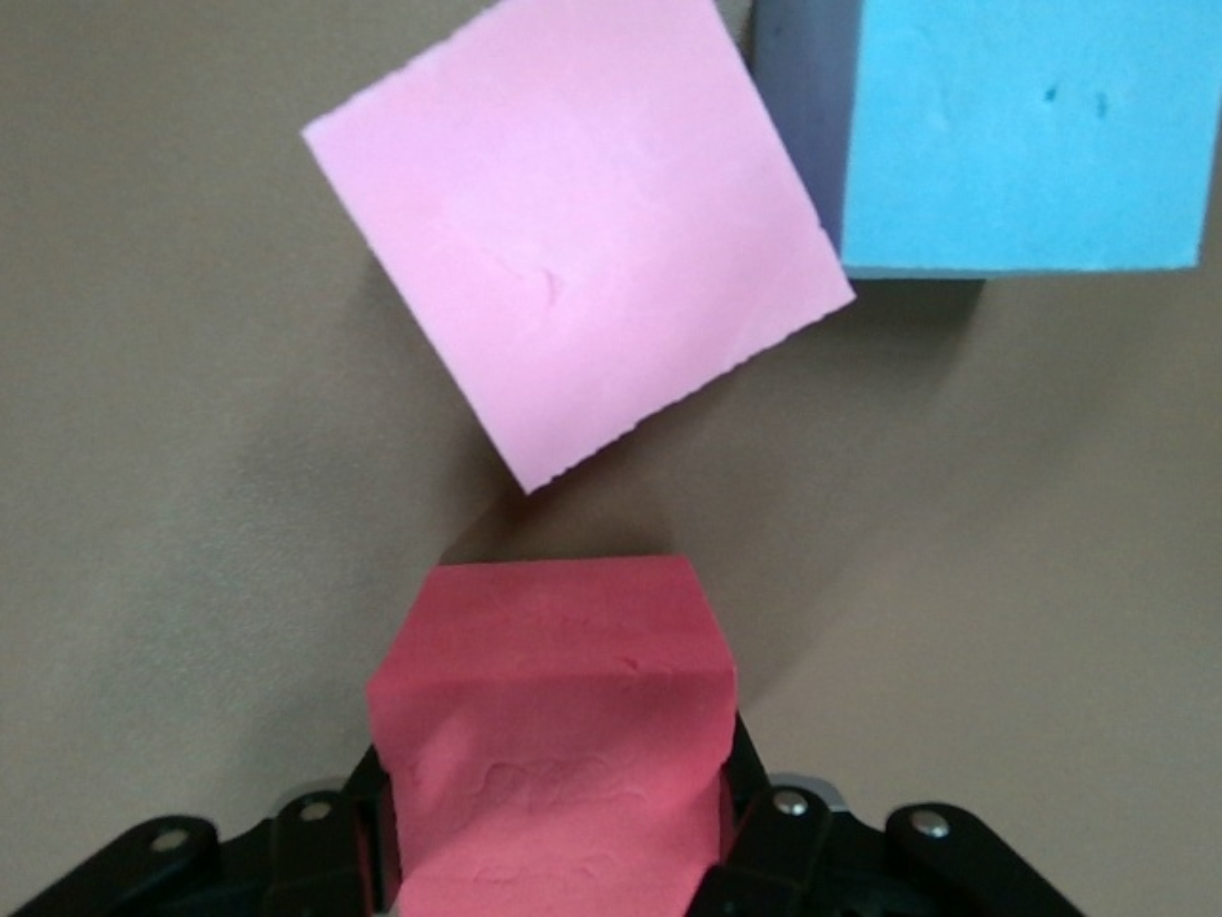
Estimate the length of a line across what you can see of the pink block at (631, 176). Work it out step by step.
True span ~ 5.9 cm
Edges: (411, 309), (760, 100)
Apparent span = sqrt((760 - 411)**2 + (309 - 100)**2) = 407 px
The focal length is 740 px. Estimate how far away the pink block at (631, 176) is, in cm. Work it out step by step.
Depth = focal length * true span / apparent span = 740 * 5.9 / 407 = 10.7 cm
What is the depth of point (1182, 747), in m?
0.207
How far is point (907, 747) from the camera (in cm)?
20.0
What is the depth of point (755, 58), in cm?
15.9
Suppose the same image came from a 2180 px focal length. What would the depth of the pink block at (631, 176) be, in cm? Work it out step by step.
Depth = focal length * true span / apparent span = 2180 * 5.9 / 407 = 31.6 cm
